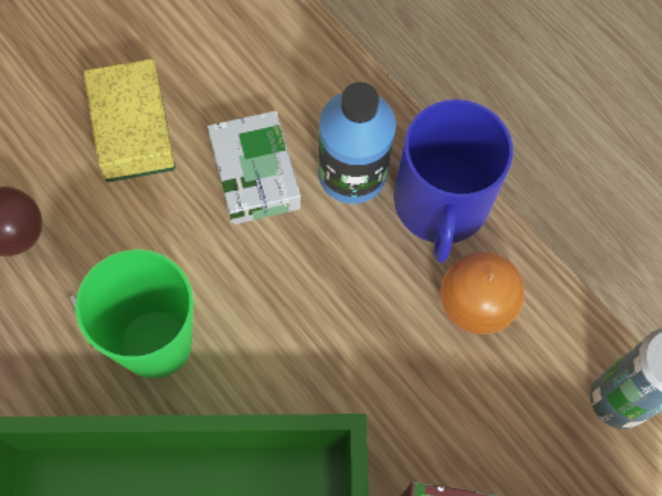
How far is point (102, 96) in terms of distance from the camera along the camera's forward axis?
0.869 m

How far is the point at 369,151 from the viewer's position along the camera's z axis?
31.12 inches

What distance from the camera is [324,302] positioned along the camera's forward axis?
0.838 metres

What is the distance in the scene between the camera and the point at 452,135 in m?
0.855

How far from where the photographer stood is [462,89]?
179.9 centimetres

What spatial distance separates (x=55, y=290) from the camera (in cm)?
83.5

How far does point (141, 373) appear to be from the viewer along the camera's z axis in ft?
2.544

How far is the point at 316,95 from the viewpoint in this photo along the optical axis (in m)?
0.917

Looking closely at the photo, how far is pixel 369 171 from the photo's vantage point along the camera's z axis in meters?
0.820
